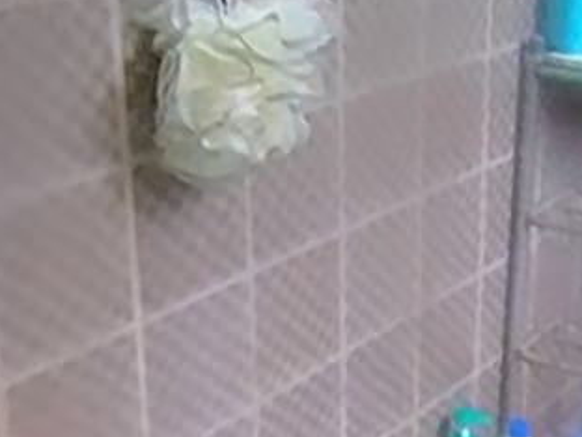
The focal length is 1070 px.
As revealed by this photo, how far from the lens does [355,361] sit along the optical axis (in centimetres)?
123.6

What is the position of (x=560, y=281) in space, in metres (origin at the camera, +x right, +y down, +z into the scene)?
(0.404, 0.094, 1.600)

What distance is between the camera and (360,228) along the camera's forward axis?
1.180 m

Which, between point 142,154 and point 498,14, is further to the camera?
point 498,14

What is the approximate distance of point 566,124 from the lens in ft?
4.842

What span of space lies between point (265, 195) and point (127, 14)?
279mm

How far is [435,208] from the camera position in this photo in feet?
4.255

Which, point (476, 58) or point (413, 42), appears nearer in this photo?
point (413, 42)

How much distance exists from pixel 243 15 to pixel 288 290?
0.372m

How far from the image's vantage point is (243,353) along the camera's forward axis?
106.6 cm

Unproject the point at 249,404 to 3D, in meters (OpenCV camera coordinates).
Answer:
(-0.042, 0.188, 1.081)

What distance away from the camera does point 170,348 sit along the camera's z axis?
3.254 ft

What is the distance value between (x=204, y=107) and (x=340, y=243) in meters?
0.376

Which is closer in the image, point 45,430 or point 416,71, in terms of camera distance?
point 45,430

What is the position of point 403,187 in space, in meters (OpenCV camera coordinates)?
(0.130, -0.035, 1.225)

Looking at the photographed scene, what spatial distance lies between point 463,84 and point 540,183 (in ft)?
0.870

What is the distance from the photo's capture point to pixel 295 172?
3.554 ft

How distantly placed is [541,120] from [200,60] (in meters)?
0.755

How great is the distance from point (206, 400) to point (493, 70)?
0.565 meters

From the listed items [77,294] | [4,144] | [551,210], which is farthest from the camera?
[551,210]

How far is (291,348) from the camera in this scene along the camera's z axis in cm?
112.3

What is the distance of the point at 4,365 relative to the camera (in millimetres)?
843

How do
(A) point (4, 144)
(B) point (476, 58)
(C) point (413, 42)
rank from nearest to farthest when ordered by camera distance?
(A) point (4, 144)
(C) point (413, 42)
(B) point (476, 58)
